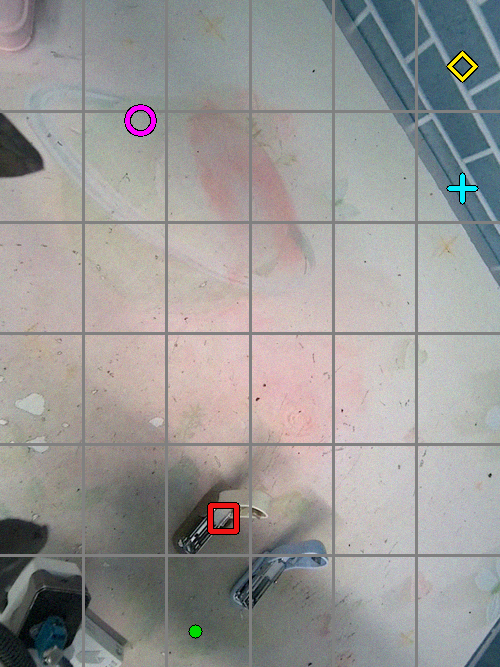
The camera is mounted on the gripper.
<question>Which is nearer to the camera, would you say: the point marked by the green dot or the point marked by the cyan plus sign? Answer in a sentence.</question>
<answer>That would be the point marked by the green dot.</answer>
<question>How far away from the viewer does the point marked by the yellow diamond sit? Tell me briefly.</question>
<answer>Depth: 38.6 cm.</answer>
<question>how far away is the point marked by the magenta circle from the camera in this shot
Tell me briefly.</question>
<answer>34.0 cm or so.</answer>
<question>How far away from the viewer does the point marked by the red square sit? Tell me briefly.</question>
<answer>Roughly 35.9 cm from the viewpoint.</answer>
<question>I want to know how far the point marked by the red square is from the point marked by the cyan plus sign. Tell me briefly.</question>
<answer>Just about 46.5 cm.</answer>
